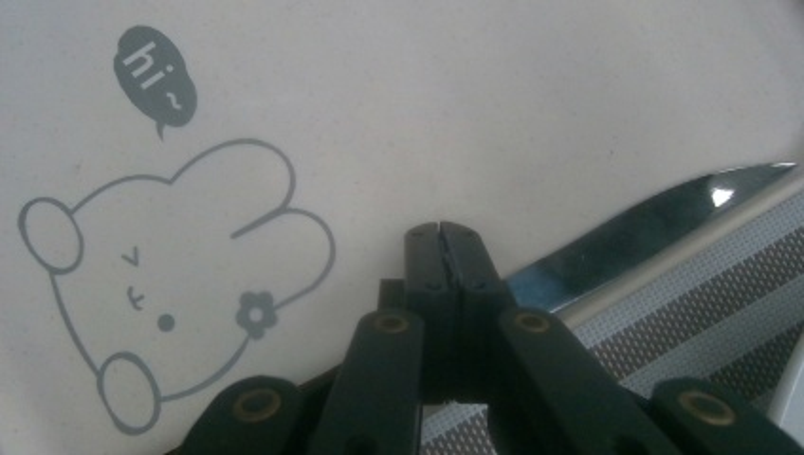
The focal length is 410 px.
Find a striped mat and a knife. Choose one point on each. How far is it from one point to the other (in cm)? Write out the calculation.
Striped mat: at (721, 285), depth ≈ 11.8 cm
Knife: at (653, 228), depth ≈ 11.8 cm
Gap in the image plane ≈ 2.6 cm
Depth gap = 11.8 - 11.8 = 0.0 cm
Total distance = √(gap in the image plane² + depth gap²) = √(2.6² + 0.0²) = 2.6 cm
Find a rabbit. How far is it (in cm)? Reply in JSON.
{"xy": [173, 275], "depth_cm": 11.4}
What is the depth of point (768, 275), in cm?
12.0
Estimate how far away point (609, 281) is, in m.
0.116
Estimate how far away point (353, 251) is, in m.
0.114
